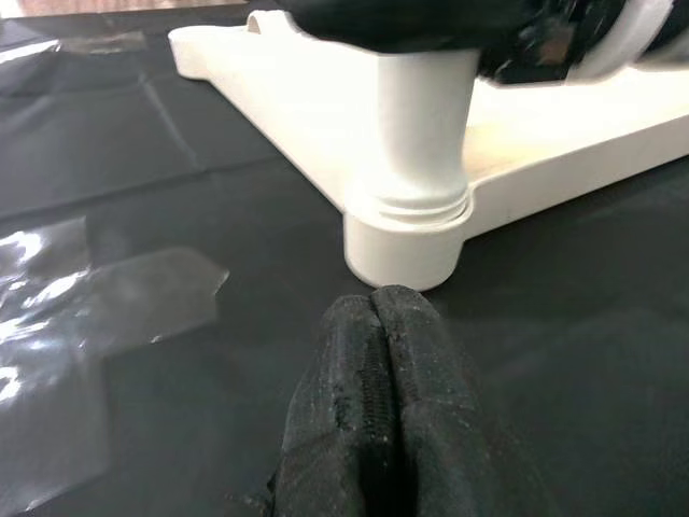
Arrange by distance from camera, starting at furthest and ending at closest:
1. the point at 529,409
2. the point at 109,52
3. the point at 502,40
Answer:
the point at 109,52, the point at 529,409, the point at 502,40

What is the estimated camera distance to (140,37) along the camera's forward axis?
0.483 m

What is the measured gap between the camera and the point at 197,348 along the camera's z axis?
16.5cm

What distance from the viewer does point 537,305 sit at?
189 millimetres

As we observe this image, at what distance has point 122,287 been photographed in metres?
0.187

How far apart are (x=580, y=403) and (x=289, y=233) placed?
14.4 cm

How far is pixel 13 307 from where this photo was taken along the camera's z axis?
0.175m

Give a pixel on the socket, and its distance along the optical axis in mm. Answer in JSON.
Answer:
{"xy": [404, 248], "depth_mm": 168}

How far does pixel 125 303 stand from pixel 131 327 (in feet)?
0.049

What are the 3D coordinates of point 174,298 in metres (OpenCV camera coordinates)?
(-0.074, 0.017, 0.183)

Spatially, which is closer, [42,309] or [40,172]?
[42,309]

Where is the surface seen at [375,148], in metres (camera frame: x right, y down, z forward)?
(0.009, -0.040, 0.160)

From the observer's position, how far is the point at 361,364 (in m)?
0.068

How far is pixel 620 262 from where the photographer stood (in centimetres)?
21.2

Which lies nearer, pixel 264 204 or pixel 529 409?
pixel 529 409

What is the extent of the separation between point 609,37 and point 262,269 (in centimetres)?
15.1

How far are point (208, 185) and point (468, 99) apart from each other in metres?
0.162

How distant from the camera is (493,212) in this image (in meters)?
0.206
